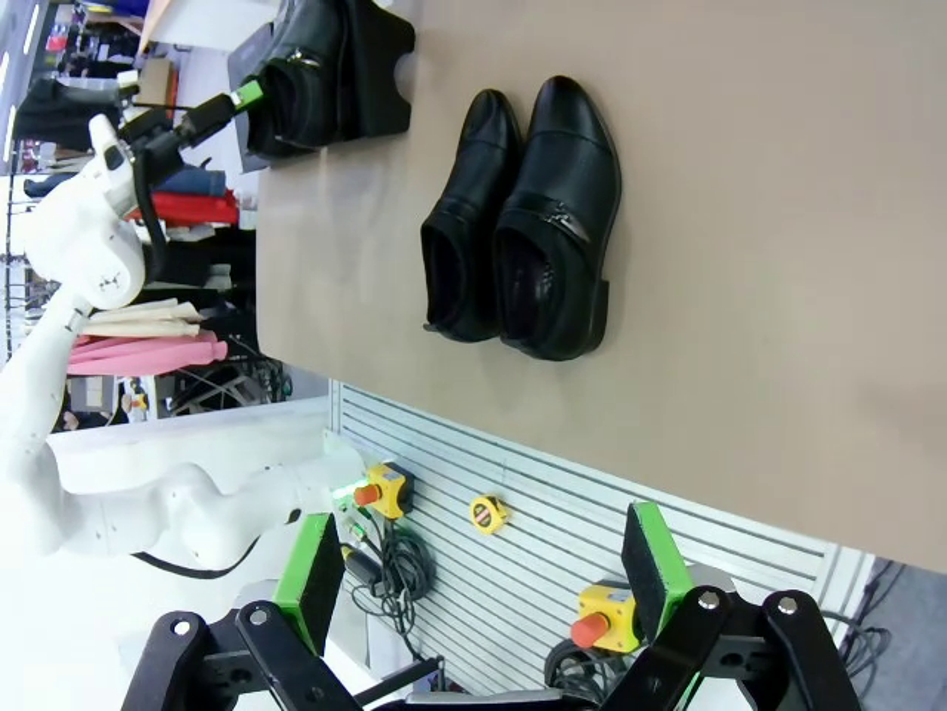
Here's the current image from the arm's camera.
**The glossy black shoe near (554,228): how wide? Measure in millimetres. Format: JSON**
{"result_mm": 98}

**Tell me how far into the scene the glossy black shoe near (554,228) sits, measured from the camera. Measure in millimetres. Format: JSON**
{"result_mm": 434}

